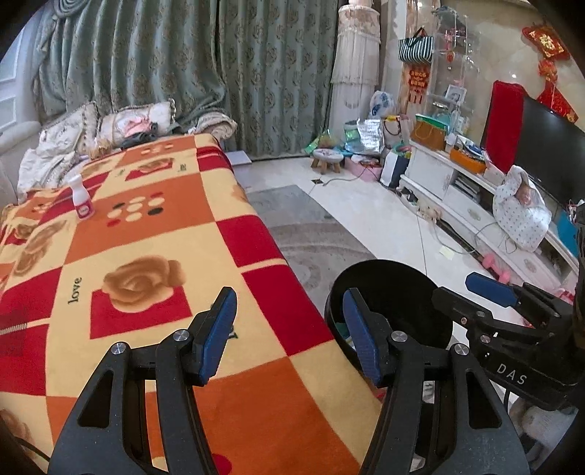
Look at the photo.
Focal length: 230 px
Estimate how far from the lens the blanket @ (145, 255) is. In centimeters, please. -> about 30.8 cm
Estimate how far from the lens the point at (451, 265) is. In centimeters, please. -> about 105.3 cm
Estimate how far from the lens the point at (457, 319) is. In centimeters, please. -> about 11.7 cm
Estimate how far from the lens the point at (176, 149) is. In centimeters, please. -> about 74.1 cm
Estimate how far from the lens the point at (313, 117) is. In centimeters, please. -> about 213.6 cm
